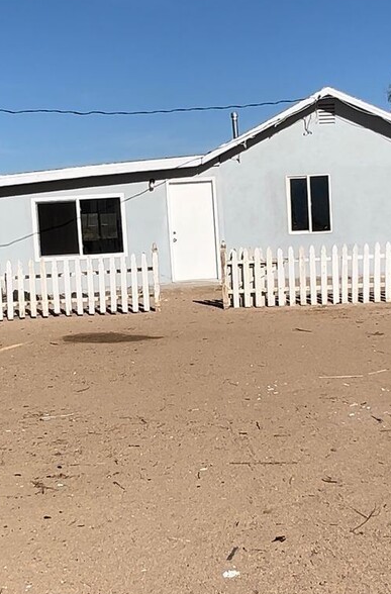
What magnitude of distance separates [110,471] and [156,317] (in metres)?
7.09

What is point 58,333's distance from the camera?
1060 centimetres

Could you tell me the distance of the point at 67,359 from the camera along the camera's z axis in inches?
336

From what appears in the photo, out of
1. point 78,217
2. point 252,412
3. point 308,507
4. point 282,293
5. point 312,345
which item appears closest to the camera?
point 308,507

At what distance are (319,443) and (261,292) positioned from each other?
24.3 ft

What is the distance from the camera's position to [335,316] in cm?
1098

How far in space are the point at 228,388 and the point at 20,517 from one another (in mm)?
3019

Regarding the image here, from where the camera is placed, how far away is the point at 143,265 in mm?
12024

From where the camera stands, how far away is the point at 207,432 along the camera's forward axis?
5.35 m

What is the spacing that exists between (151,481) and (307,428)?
1.47m

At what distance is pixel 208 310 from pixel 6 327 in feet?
11.0

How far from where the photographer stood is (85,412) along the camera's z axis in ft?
19.9

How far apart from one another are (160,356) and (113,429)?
2905 mm

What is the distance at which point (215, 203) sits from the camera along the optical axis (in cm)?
1645

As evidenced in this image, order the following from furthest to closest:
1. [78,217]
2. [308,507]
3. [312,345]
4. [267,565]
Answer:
[78,217] → [312,345] → [308,507] → [267,565]

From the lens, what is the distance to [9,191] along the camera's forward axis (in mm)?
16398

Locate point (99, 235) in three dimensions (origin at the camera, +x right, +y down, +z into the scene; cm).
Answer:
(-225, -144, 1654)

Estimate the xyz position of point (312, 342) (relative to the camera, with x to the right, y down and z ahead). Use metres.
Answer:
(1.48, 0.58, 8.81)

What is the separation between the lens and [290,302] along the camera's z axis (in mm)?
12373

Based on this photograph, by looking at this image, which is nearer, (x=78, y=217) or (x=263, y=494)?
(x=263, y=494)

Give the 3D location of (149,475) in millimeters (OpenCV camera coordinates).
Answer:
(-297, 1142, 4522)

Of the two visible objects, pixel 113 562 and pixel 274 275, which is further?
pixel 274 275

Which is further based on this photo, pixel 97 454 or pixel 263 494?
pixel 97 454
